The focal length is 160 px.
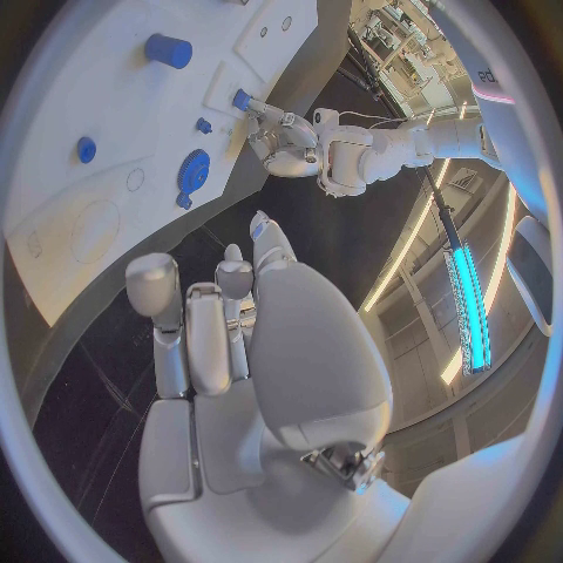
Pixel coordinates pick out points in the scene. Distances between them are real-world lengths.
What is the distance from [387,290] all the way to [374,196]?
2290 mm

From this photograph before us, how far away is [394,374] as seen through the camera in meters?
2.198

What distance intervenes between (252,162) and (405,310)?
3189 mm

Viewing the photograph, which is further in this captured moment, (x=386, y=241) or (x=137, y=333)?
(x=386, y=241)

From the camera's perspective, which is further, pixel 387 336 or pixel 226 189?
pixel 387 336

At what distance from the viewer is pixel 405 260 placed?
2.673 m

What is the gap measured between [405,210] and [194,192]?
5.043 ft

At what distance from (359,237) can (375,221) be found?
184 millimetres

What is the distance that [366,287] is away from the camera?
122.4 centimetres

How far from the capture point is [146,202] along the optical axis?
15.3cm

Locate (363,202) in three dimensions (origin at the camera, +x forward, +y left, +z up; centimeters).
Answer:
(103.1, -64.8, 47.2)

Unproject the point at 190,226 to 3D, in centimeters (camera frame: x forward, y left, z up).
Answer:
(32.9, 19.9, 10.0)

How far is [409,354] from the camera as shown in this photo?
6.974ft

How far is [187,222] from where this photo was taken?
30.1cm

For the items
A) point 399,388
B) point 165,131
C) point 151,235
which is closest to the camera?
point 165,131

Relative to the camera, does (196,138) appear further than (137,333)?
No

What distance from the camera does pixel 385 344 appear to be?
2468 millimetres

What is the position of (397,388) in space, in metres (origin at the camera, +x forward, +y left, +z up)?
(2.042, -2.093, -1.502)

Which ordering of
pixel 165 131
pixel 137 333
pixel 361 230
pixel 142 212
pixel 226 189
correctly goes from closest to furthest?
pixel 165 131
pixel 142 212
pixel 226 189
pixel 137 333
pixel 361 230

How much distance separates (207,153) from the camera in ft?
0.667

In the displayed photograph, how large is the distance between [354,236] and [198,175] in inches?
45.55

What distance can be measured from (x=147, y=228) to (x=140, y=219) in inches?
0.99

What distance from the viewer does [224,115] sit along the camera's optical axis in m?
0.186
